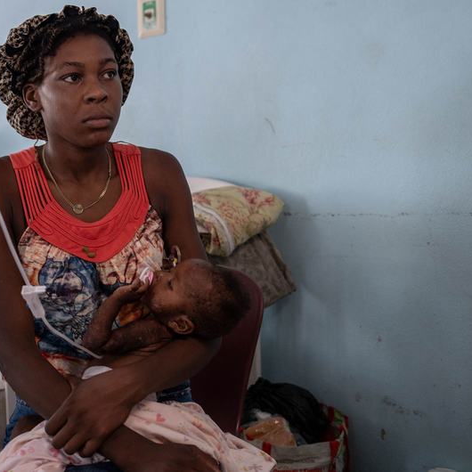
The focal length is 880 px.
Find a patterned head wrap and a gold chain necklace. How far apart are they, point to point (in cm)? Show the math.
Patterned head wrap: pixel (44, 46), depth ≈ 162.3 cm
Gold chain necklace: pixel (78, 206), depth ≈ 167.3 cm
Gap in the image plane ≈ 29.8 cm
Depth gap = 167.3 - 162.3 = 5.0 cm
Total distance = √(gap in the image plane² + depth gap²) = √(29.8² + 5.0²) = 30.2 cm
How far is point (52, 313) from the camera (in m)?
1.591
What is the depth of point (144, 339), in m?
1.537
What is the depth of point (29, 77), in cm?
166.7
